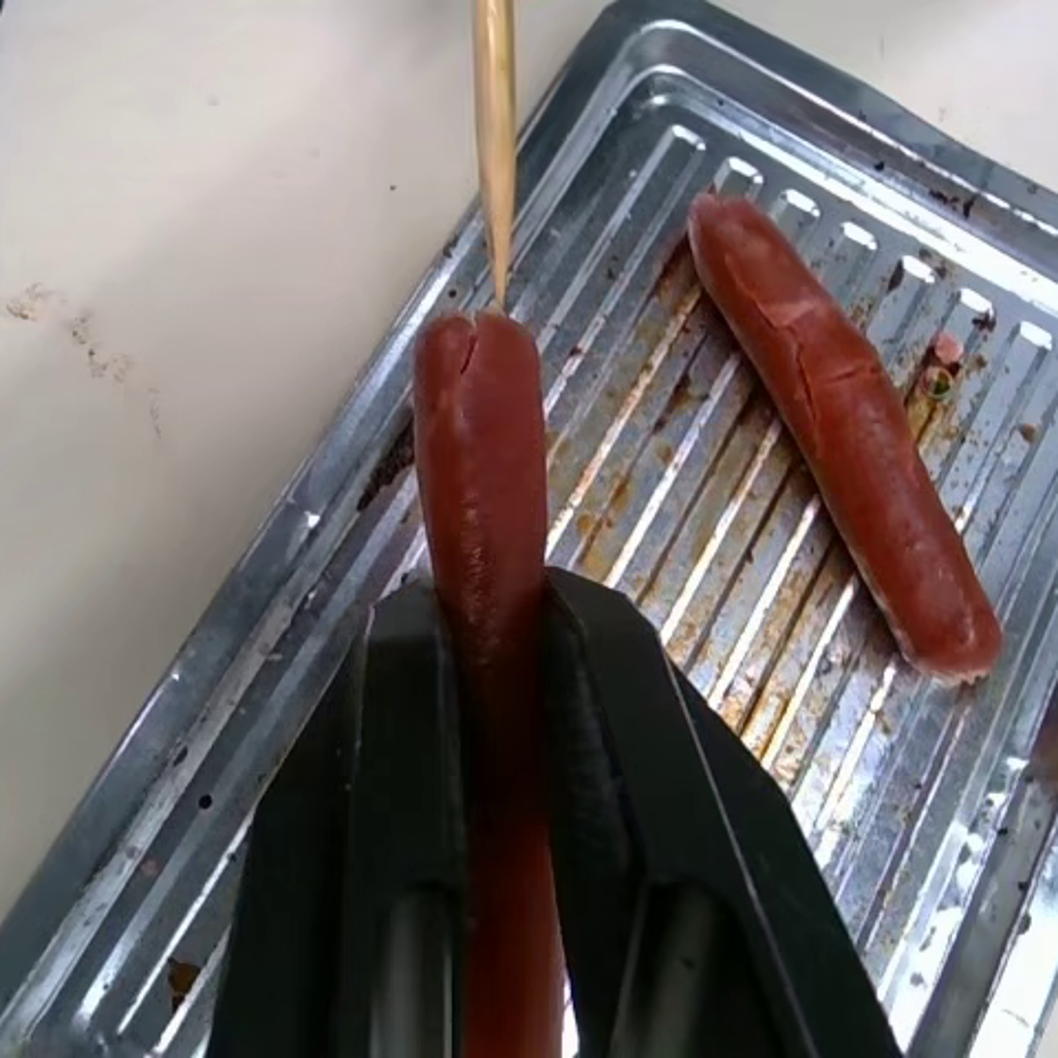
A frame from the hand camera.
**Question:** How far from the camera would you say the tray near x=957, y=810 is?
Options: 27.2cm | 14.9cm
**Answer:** 14.9cm

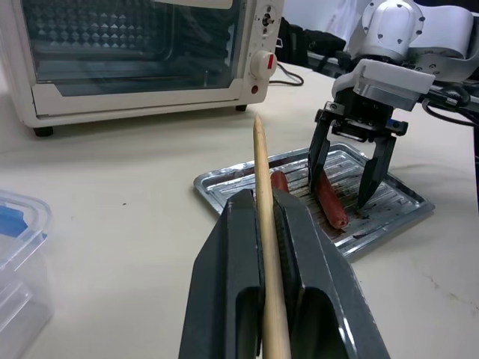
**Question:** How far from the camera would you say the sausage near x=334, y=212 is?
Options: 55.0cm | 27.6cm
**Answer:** 27.6cm

